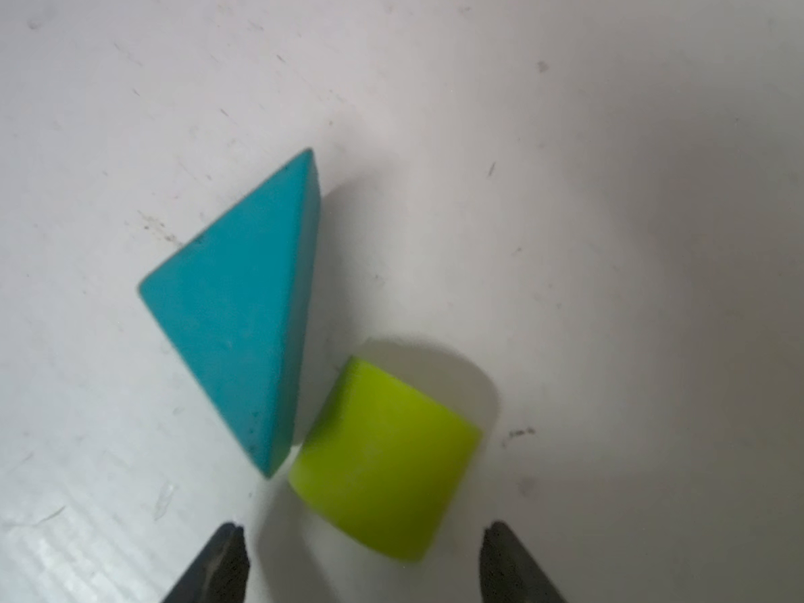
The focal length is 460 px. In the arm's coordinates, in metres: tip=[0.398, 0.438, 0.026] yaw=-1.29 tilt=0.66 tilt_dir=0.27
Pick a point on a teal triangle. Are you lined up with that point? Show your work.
Teal triangle: pixel (236, 307)
Spot straight below the gripper: (364, 549)
Error right in the image: about -0.024 m
Error up in the image: about 0.044 m
Image right, in the arm's axes = (cos(yaw), sin(yaw)) = (cos(-1.29), sin(-1.29)) = (0.277, -0.961)
Image up, in the arm's axes = (-sin(yaw), cos(yaw)) = (0.961, 0.277)
Move = error right * image right + error up * image up = -0.024 * (0.277, -0.961) + 0.044 * (0.961, 0.277) = (0.036, 0.035) m
New position = tip + move = (0.398, 0.438) + (0.036, 0.035) = (0.434, 0.473) m
Length of the move = sqrt(0.036^2 + 0.035^2) = 0.050 m
Lined up (within 0.02 m)? 0.050 >= 0.02, so no
